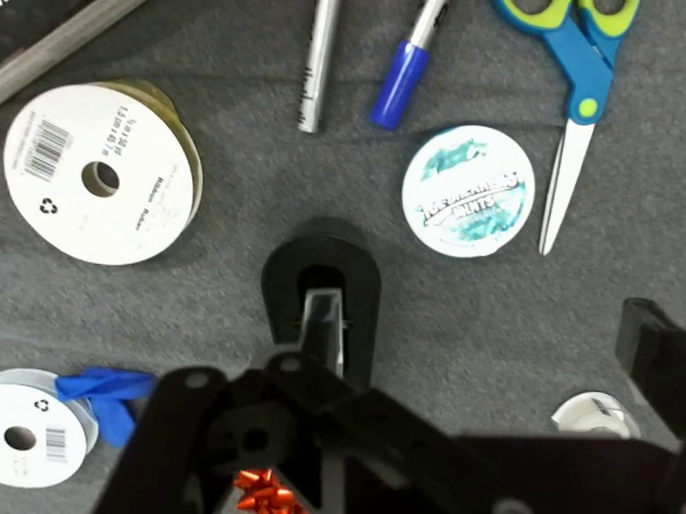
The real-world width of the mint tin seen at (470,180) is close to 78 millimetres.
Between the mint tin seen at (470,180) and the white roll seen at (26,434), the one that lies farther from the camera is the white roll.
